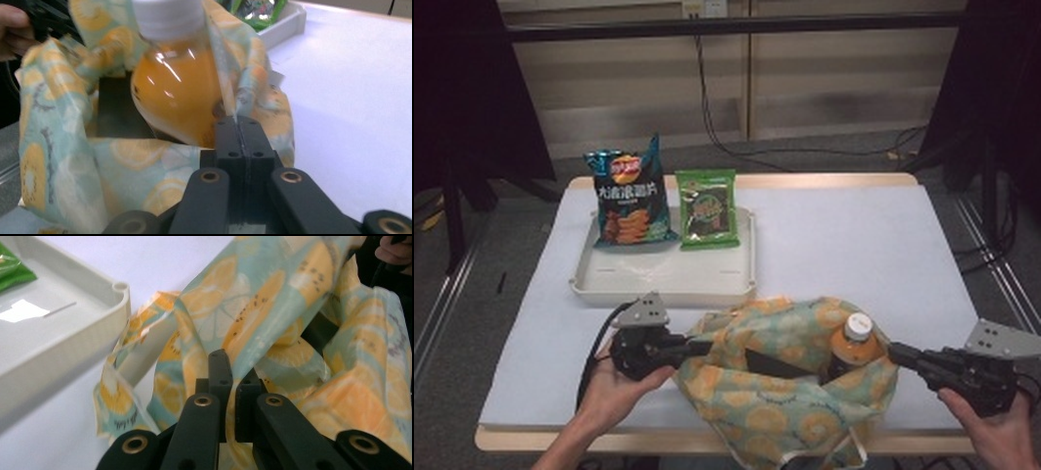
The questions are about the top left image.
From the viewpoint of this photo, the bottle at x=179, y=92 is 98 mm away.
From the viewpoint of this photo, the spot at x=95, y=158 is 124 mm away.
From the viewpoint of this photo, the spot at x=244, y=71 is 141 mm away.
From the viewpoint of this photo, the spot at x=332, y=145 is 236 mm away.
